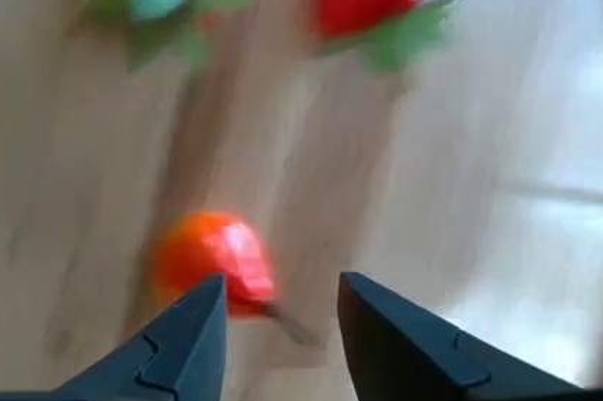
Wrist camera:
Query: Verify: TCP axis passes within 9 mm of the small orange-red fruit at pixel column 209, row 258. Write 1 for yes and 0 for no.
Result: 0
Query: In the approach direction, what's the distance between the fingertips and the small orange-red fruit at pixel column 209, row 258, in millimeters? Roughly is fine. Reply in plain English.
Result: 12 mm forward.
